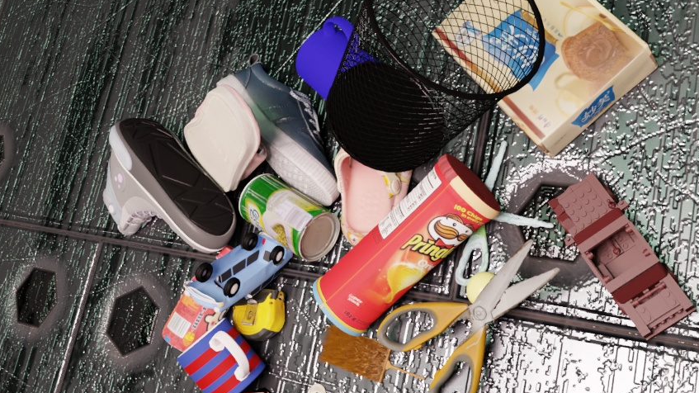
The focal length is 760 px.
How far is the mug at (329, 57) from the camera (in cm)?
95.1
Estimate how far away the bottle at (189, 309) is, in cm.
96.4
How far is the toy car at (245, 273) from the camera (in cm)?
91.3
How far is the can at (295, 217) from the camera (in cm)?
93.6
